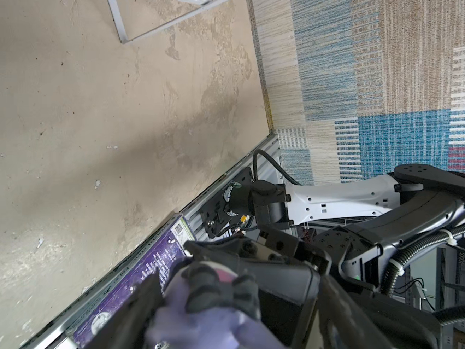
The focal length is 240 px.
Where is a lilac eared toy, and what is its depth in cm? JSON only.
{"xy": [206, 320], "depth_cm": 8.3}
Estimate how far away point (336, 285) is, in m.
0.083
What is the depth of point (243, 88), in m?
0.615
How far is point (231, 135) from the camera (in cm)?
56.9
